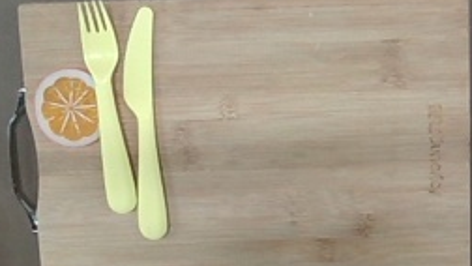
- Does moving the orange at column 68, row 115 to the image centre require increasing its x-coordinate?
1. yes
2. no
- 1.
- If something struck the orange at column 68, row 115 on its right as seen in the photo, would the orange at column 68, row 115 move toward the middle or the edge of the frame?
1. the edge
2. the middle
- 1.
